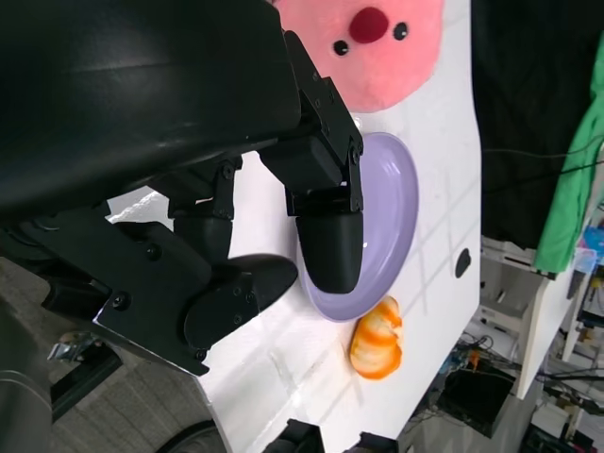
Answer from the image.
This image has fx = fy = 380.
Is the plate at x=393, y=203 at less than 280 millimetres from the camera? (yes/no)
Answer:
No.
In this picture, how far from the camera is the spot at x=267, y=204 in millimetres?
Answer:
The estimated depth of the spot at x=267, y=204 from the camera is 315 millimetres.
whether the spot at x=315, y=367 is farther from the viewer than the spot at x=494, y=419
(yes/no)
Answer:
No.
